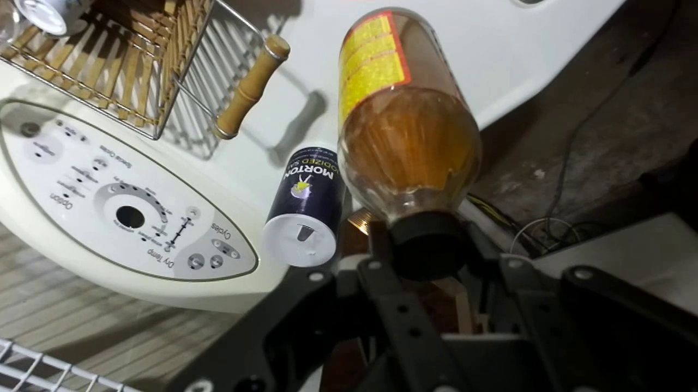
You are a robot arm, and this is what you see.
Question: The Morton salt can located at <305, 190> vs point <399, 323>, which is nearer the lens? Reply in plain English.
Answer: Comparing how far the Morton salt can located at <305, 190> and point <399, 323> are from the camera, the nearer is point <399, 323>.

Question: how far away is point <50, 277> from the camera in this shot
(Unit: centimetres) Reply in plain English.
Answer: Along the camera's viewing axis, point <50, 277> is 63.6 centimeters out.

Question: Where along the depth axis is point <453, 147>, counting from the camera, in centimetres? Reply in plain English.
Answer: Point <453, 147> is at a depth of 17.1 centimeters.

